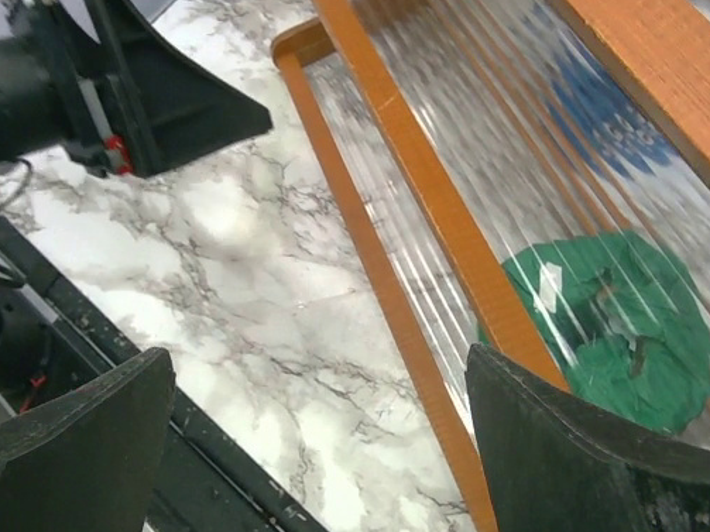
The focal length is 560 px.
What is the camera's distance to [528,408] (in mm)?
100

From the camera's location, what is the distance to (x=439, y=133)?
1.653 ft

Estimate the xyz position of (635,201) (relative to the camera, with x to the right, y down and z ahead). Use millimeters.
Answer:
(217, -50, 433)

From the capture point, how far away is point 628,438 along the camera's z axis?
0.083 metres

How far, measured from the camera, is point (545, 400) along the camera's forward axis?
101 mm

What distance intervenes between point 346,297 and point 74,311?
267mm

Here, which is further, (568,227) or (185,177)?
(185,177)

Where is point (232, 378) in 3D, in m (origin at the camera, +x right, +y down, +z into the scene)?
(-0.099, 0.091, 0.442)

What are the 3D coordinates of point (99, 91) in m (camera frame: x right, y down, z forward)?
(-0.128, -0.087, 0.275)

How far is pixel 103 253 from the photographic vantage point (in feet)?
1.742

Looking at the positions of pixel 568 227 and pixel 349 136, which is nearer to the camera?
pixel 568 227

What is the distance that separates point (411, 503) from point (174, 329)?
0.804 ft

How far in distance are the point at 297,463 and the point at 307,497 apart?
25 millimetres

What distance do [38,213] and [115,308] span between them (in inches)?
6.58

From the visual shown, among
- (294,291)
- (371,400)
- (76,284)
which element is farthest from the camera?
(76,284)

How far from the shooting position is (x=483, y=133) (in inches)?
19.41

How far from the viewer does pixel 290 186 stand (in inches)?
20.26

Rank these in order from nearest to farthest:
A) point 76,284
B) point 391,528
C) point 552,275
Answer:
point 552,275 < point 391,528 < point 76,284

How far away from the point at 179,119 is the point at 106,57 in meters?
0.044

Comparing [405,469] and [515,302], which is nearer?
[515,302]

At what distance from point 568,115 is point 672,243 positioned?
13.5cm

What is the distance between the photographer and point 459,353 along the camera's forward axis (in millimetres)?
410

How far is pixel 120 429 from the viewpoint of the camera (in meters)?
0.114
